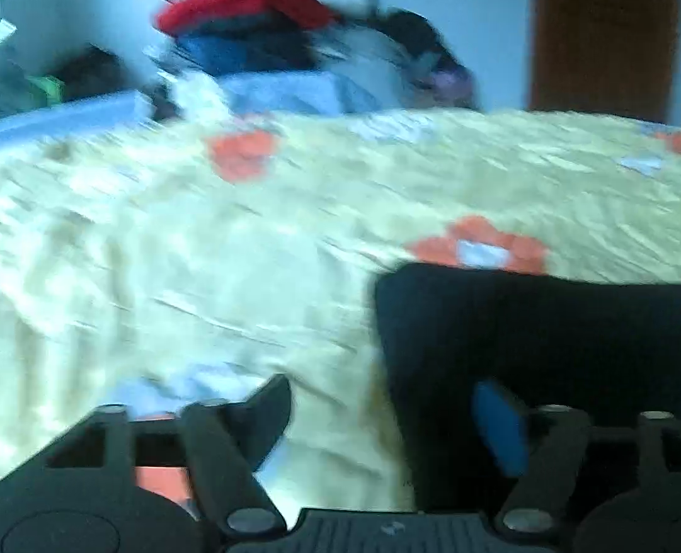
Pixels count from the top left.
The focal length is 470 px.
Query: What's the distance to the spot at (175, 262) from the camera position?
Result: 31.2 cm, roughly.
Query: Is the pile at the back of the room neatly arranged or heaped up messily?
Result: Heaped up messily
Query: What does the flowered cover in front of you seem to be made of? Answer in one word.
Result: Fabric
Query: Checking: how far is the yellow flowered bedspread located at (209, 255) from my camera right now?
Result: Depth: 31.6 cm.
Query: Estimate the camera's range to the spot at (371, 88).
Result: Close to 168.2 cm.
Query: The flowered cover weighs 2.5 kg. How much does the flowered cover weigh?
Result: The flowered cover weighs 2.5 kg.
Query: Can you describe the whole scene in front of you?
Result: I see a pale yellow cover with orange flowers spread across a wide surface, with a black, round-cornered object lying on it to the right. Behind it is a heap of what looks like clothes against a light blue wall, with a brown door-like panel to the right. My dark gripper fingers show along the bottom, and the picture is rather blurry.
